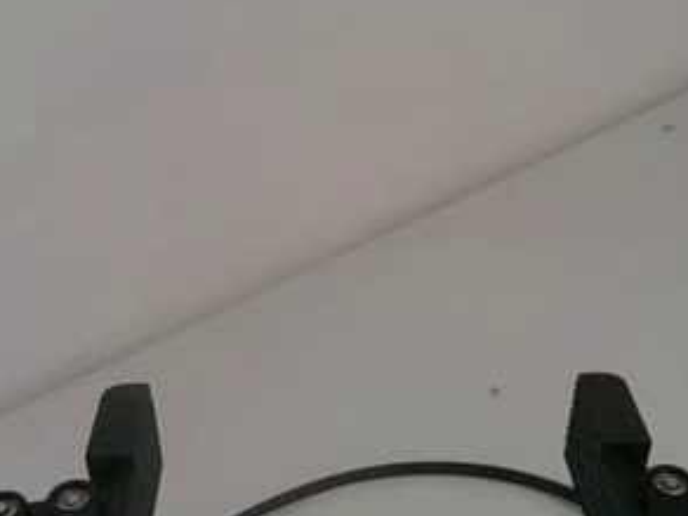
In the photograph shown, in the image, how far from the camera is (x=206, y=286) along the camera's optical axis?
1.773ft

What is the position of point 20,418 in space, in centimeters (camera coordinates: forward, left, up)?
(48.6, 17.2, -8.5)

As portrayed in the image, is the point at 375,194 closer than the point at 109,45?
No

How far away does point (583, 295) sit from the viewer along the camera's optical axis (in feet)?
1.500

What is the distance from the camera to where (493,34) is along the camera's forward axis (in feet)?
1.885

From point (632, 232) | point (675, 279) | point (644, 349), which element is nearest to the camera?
point (644, 349)

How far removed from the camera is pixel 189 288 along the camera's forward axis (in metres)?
0.536

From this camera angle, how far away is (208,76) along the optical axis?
497 mm

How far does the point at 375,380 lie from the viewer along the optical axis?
1.429 ft

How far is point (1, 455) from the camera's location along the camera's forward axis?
1.501 feet

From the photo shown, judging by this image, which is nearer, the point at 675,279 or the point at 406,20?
the point at 675,279

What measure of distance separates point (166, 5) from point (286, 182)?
119 millimetres

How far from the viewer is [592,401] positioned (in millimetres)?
162

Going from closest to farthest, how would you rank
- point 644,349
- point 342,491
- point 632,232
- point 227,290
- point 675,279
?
point 342,491
point 644,349
point 675,279
point 632,232
point 227,290

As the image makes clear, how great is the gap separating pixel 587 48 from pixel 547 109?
0.046 meters

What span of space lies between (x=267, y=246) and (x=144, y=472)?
15.66 inches

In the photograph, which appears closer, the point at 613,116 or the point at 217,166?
the point at 217,166

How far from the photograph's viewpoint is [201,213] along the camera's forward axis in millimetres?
522

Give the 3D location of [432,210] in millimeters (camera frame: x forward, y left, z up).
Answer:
(587, -55, 28)

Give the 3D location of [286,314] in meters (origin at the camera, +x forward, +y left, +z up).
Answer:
(0.514, 0.032, -0.032)

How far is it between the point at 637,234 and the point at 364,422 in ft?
0.626
